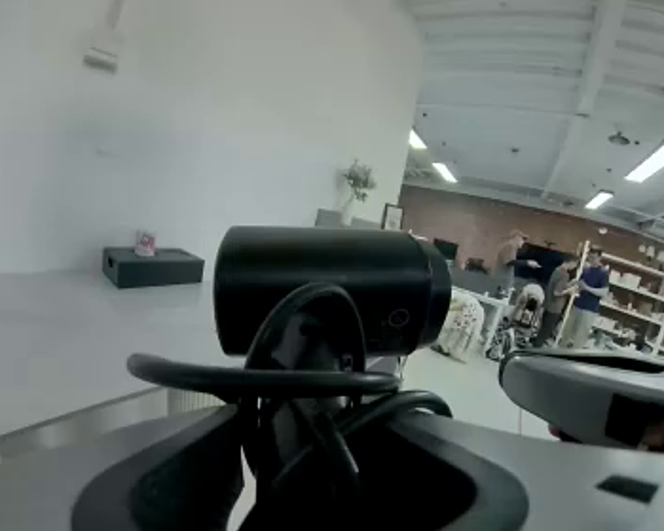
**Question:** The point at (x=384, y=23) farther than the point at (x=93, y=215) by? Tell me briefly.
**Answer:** 2.7 ft.

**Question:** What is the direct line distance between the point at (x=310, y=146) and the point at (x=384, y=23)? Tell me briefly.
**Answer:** Looks like 3.4 ft.

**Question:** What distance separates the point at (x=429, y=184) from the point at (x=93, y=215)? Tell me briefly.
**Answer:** Best guess: 18.4 ft.

